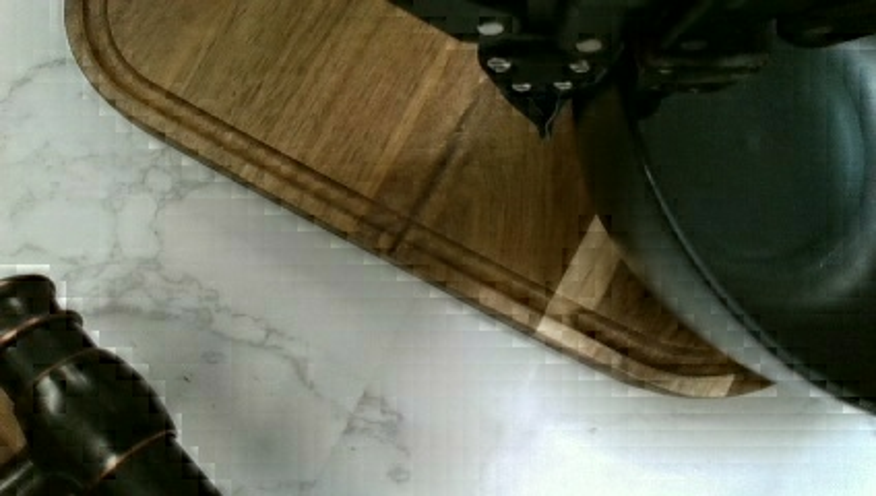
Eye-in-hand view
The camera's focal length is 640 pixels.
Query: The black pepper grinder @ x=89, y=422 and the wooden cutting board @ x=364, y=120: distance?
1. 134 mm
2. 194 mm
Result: 1. 134 mm
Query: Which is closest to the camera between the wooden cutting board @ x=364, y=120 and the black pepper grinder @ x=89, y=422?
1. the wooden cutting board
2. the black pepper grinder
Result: 2. the black pepper grinder
